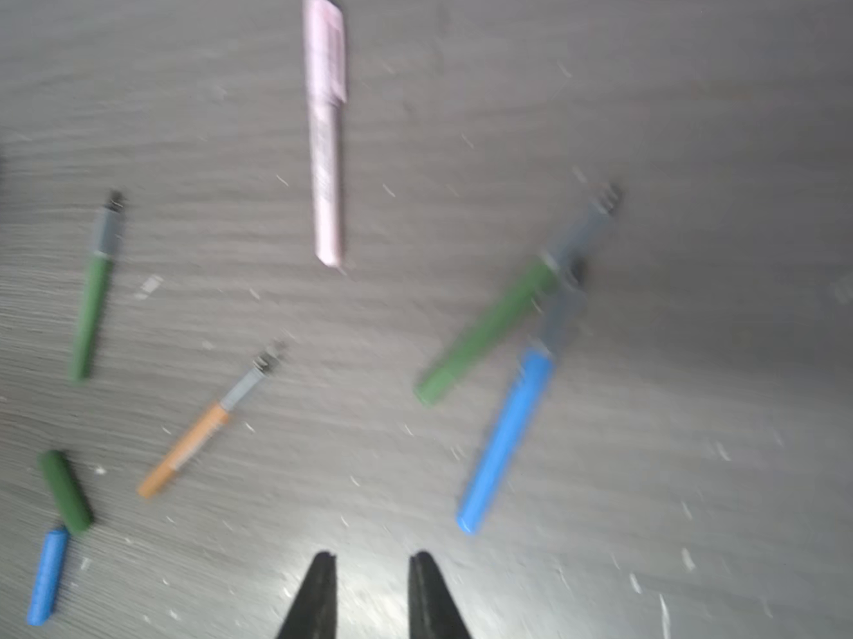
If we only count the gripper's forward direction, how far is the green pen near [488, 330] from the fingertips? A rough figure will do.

117 millimetres

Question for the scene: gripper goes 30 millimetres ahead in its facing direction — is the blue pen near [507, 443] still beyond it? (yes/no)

yes

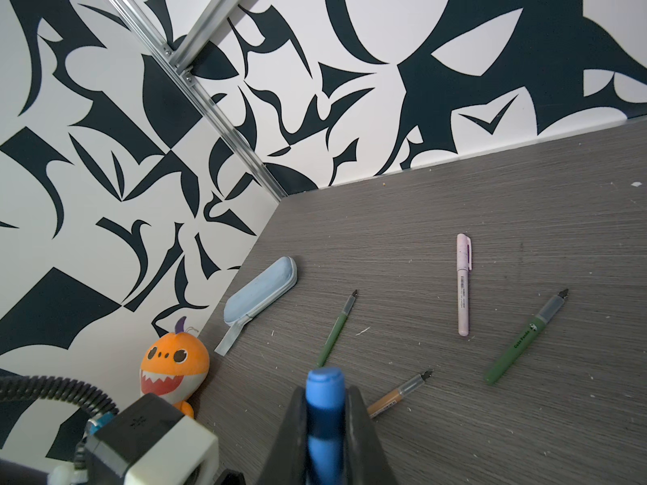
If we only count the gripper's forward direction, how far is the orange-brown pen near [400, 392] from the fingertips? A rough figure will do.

145 millimetres

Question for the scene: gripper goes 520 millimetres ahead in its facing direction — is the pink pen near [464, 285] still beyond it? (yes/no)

no

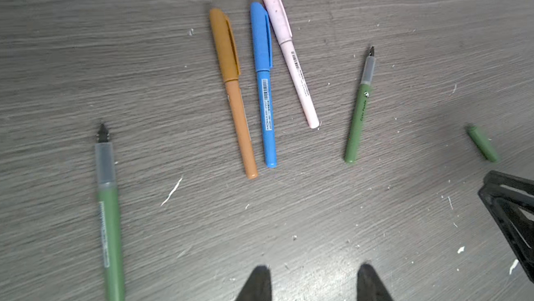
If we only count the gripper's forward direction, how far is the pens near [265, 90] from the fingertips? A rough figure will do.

168 millimetres

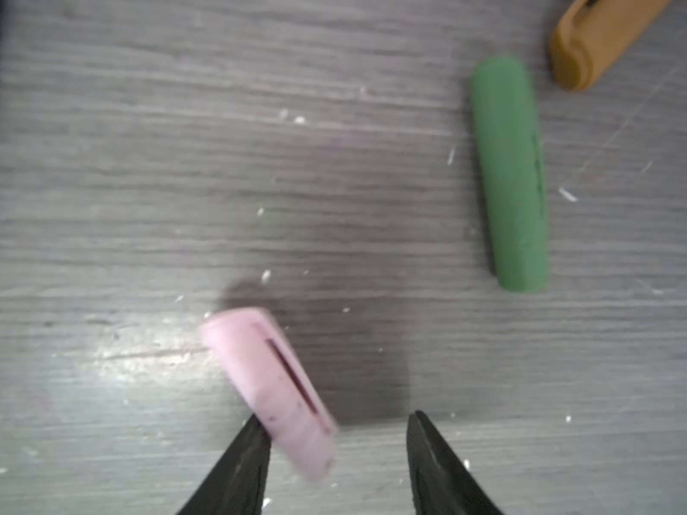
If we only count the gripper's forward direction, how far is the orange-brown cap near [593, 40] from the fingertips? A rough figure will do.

22 millimetres

